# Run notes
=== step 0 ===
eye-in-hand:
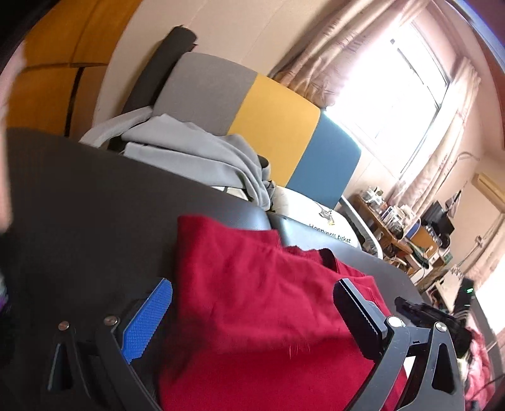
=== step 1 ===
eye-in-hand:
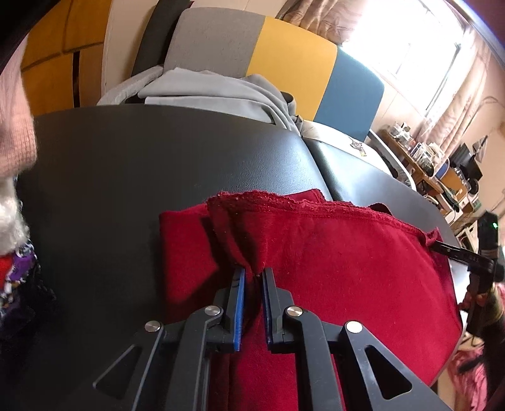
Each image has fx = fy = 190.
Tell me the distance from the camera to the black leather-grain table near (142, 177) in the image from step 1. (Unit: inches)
approximately 8.1 inches

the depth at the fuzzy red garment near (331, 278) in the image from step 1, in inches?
approximately 6.1 inches

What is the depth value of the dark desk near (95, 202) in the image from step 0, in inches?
approximately 8.6 inches

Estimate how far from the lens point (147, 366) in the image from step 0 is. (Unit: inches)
approximately 4.8 inches

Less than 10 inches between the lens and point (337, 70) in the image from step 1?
no

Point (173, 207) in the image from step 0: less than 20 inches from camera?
yes

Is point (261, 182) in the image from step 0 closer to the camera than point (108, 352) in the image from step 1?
no

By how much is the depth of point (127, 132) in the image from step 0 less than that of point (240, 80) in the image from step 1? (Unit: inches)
3.5 inches

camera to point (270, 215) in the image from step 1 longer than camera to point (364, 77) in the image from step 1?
no

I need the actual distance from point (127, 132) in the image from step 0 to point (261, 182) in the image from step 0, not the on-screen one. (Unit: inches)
approximately 21.9 inches

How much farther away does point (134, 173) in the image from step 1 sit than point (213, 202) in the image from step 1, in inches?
approximately 2.3 inches

